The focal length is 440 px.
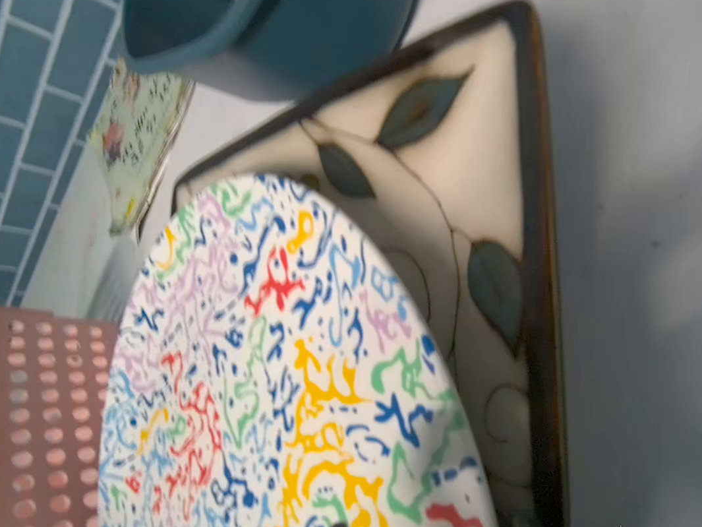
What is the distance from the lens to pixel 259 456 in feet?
0.540

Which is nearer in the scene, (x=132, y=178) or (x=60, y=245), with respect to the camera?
(x=132, y=178)

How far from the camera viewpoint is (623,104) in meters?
0.114

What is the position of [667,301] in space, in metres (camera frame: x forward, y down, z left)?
(0.101, 0.009, -0.080)

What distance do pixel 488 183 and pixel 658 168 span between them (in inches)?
1.77

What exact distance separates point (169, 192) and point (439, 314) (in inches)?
12.28

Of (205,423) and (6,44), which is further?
(6,44)

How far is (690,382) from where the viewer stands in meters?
0.095

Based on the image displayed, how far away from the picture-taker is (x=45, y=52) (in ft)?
1.827

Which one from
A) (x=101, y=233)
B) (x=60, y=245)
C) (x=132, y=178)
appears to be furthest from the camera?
(x=60, y=245)

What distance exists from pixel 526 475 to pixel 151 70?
0.740ft

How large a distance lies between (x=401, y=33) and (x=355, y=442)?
154mm

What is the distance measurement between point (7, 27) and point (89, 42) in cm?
6.8

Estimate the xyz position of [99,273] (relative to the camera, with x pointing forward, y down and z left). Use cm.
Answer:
(50.9, 1.1, 25.3)

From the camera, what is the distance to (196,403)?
0.203 meters

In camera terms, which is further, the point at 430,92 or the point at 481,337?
the point at 430,92

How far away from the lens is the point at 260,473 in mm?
163

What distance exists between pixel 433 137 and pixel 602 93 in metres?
0.050

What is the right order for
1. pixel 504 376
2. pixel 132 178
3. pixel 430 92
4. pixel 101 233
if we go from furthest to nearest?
pixel 101 233 → pixel 132 178 → pixel 430 92 → pixel 504 376

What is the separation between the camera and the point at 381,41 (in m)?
0.186

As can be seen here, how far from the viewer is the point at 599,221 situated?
11.6cm

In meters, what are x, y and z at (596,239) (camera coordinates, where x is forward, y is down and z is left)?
(0.116, -0.006, -0.069)

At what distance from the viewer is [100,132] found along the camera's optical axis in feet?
1.760
